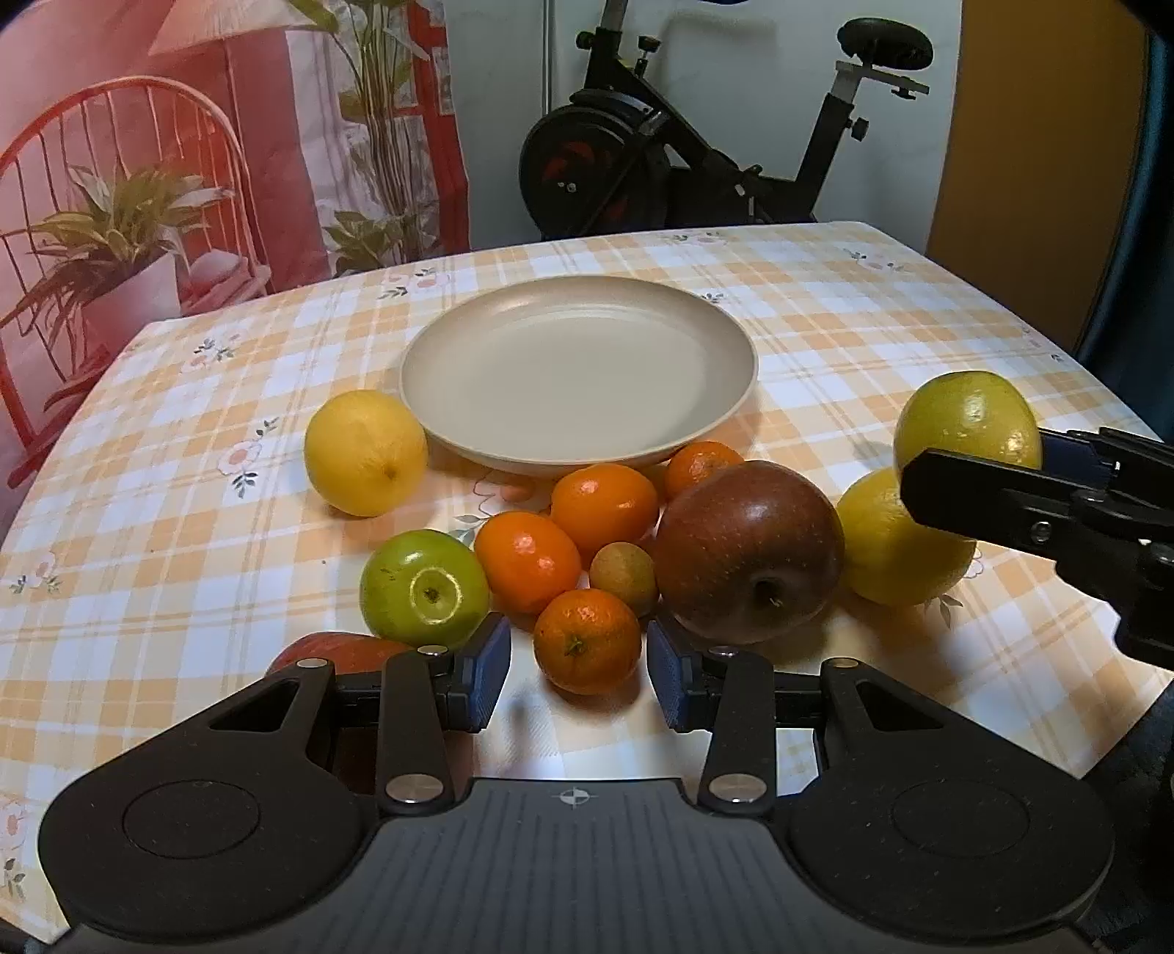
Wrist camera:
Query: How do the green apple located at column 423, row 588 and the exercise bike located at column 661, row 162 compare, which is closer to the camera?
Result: The green apple, I think.
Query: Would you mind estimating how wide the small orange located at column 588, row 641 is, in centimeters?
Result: Something like 3.5cm.
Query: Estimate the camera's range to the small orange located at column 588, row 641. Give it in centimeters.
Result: 16.7cm.
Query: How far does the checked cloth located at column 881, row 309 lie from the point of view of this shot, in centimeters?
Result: Around 38.1cm.
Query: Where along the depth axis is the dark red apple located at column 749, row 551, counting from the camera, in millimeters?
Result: Estimated at 161mm.
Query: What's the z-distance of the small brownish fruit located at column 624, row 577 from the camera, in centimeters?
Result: The small brownish fruit located at column 624, row 577 sits about 18.9cm away.
